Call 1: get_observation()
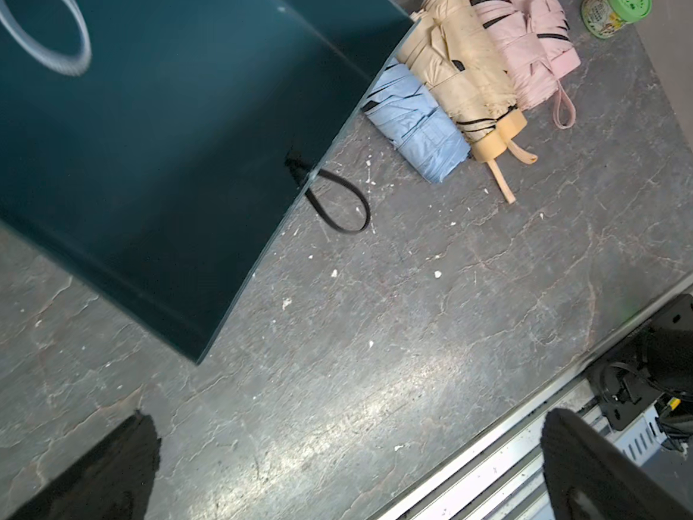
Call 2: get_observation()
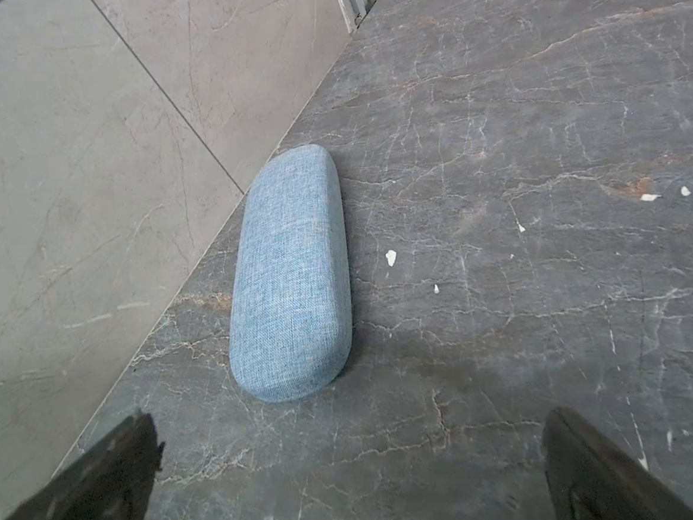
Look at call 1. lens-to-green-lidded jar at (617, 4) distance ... 19.1in
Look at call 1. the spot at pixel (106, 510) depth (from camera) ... 3.4in
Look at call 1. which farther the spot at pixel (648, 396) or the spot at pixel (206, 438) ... the spot at pixel (648, 396)
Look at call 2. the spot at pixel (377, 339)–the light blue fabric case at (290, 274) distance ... 2.1in
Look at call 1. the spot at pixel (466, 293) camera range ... 17.1in
